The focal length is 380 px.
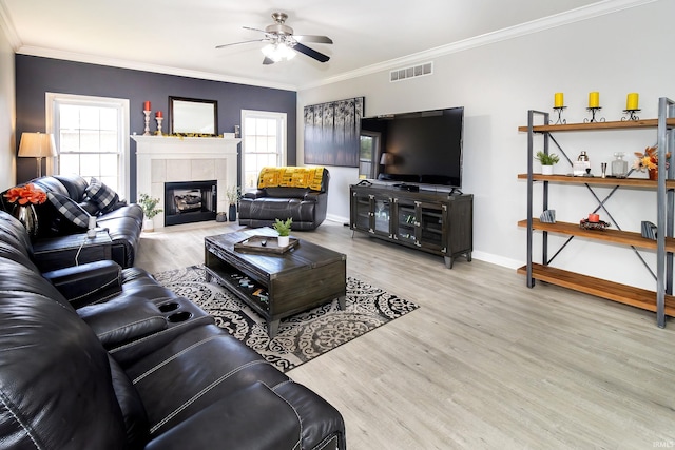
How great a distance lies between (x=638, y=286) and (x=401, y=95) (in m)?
3.71

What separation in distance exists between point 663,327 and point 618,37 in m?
2.52

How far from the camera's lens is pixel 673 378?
2.26 m

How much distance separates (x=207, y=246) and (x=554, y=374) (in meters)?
3.01

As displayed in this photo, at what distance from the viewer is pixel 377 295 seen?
351 cm

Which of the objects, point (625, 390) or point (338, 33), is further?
point (338, 33)

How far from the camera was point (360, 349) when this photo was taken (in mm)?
2605

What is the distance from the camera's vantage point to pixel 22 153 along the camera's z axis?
4.89 meters

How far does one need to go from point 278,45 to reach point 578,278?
3.64m

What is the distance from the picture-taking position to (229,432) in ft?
3.07

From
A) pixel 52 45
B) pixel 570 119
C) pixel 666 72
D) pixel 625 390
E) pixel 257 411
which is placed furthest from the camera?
pixel 52 45

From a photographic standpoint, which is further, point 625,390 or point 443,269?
point 443,269

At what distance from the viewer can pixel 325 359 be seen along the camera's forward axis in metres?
2.47

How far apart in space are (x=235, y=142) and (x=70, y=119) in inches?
99.7

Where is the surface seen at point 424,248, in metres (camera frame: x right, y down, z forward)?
(1.07, 0.29, 4.67)

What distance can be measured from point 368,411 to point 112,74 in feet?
20.5

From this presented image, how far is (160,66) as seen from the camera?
20.3 feet

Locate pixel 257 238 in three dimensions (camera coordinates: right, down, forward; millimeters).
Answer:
(-742, 128, 3535)

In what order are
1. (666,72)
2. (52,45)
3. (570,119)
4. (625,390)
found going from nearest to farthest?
1. (625,390)
2. (666,72)
3. (570,119)
4. (52,45)

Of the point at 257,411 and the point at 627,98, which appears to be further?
the point at 627,98

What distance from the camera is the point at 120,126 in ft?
20.0

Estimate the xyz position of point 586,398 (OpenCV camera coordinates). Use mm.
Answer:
(1365, 952, 2076)

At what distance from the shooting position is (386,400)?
6.76ft
